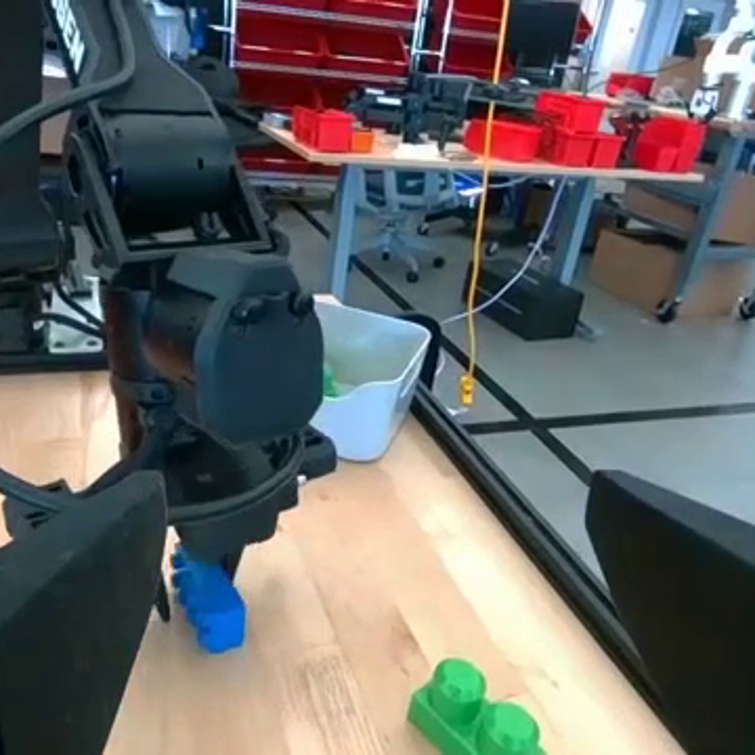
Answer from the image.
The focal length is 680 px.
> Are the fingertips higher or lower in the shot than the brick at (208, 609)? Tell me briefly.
The fingertips are higher in the shot.
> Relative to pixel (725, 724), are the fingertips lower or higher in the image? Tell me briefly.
In the image, the fingertips appear higher than pixel (725, 724).
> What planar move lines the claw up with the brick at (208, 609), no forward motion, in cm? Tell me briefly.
Jog 6.8 cm to the left and 19.5 cm down.
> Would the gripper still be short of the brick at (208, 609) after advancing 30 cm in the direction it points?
Nope
